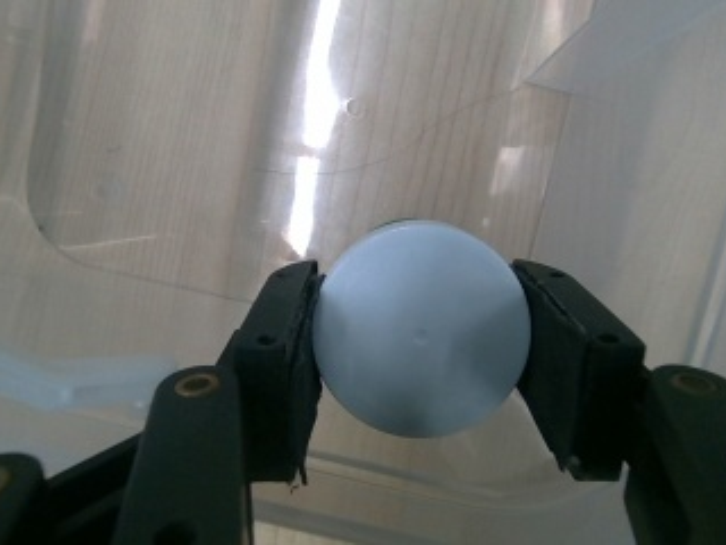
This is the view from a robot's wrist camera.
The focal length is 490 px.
### Distance of the surface at 14,439 from the lens (cm)? Return JSON.
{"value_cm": 18.1}

### For this image, determine the depth of the surface at 123,35. Use cm. Return JSON.
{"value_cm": 16.2}

### What depth would a depth sensor at the camera report for the surface at 518,441 (cm)? Return JSON.
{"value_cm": 17.4}

### Give me the depth of the surface at 162,187. Use cm. Return JSON.
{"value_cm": 16.8}

### How much distance separates the camera from the surface at 634,282 (cm)? Return JSON.
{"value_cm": 16.7}

### Please compute the straight-line distance between the surface at 518,441 and the surface at 125,373. Use cm. Return JSON.
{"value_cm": 14.3}

### Checking: how far is the surface at 1,396 from my camera right now (cm)? Return JSON.
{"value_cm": 18.0}

### Please determine how far apart the surface at 14,439 and the surface at 1,396 are. Use cm. Return JSON.
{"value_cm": 1.7}

